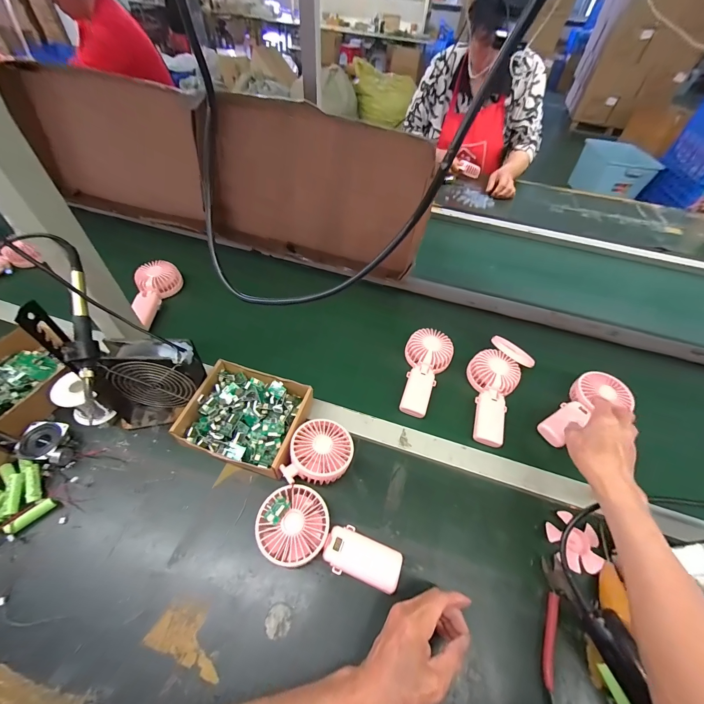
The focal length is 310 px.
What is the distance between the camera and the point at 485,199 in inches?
39.27

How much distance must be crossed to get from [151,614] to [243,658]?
4.58 inches

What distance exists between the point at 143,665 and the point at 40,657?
107 mm

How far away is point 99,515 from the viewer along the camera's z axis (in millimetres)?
413

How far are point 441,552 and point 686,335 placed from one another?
1.08 m

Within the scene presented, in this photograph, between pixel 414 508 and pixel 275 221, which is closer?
pixel 414 508

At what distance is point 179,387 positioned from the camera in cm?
47.1

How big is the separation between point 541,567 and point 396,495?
0.20m

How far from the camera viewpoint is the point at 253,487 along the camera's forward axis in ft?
1.45

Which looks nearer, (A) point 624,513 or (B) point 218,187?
(A) point 624,513

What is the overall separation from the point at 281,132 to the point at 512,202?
2.593 ft

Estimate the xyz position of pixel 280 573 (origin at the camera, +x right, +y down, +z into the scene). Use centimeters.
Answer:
(-9.0, 27.7, 38.9)

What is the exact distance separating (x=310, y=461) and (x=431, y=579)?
0.21 metres

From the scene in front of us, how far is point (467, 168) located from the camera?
3.593ft

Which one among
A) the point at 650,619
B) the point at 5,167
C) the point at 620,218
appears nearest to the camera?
the point at 650,619

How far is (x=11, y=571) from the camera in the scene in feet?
1.21

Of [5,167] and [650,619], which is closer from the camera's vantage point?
[650,619]

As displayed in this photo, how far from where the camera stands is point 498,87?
104.7cm

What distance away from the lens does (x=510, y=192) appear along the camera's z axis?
3.305 ft

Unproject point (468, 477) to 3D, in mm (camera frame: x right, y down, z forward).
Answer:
(177, 191, 472)

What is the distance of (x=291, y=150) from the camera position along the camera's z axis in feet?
2.16

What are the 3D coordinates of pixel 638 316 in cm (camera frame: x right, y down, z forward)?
(92.0, -11.5, 99.9)

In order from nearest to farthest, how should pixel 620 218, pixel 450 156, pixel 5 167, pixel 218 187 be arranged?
pixel 450 156 → pixel 5 167 → pixel 218 187 → pixel 620 218
